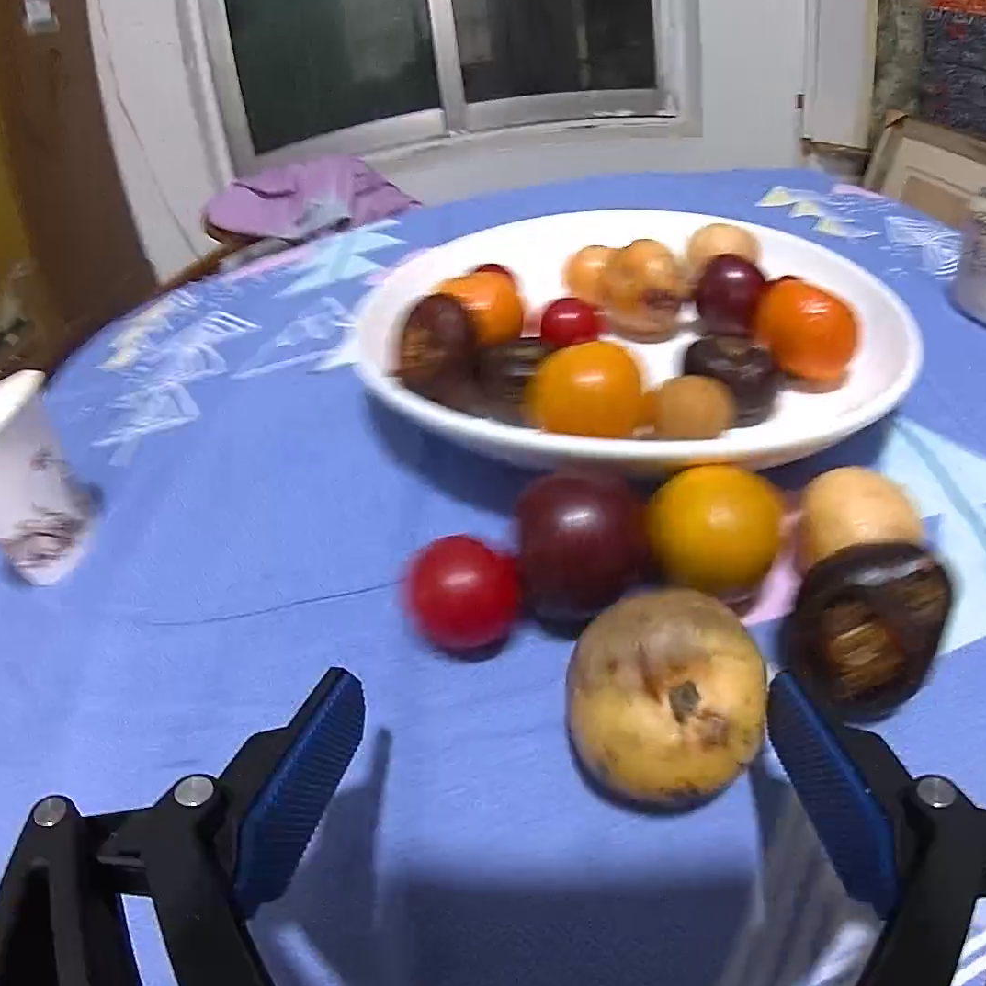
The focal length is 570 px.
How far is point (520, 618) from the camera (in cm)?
16.1
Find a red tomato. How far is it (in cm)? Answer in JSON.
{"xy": [463, 591], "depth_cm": 14.0}
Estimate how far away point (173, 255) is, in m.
1.01
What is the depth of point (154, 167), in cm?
84.0
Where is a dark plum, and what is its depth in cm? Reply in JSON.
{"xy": [580, 537], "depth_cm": 13.8}
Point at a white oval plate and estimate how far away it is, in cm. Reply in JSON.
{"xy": [871, 410], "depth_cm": 15.9}
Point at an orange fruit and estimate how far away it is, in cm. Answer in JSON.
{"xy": [714, 527], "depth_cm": 13.8}
